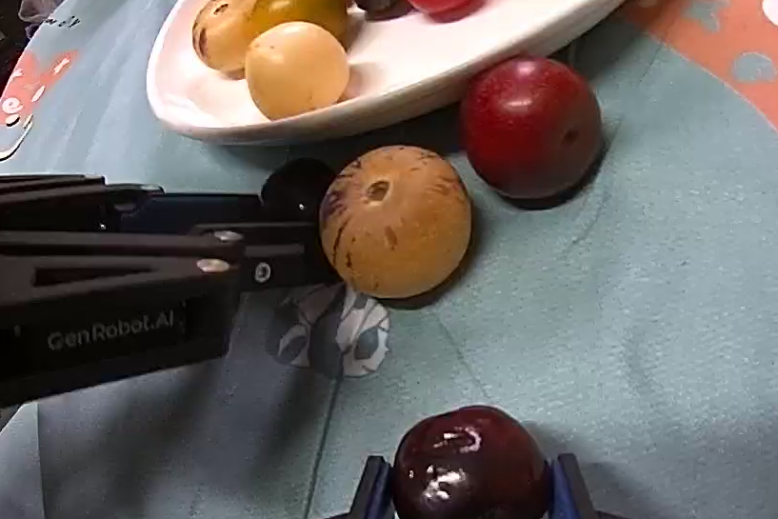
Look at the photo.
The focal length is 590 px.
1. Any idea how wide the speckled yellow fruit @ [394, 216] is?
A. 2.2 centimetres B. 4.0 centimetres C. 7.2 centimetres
B
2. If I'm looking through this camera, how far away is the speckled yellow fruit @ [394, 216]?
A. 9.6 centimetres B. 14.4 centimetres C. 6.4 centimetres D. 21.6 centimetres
B
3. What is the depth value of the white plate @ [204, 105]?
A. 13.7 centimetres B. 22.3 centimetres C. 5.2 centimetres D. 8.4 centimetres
B
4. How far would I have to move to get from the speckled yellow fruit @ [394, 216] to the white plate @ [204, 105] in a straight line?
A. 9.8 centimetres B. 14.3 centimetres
B
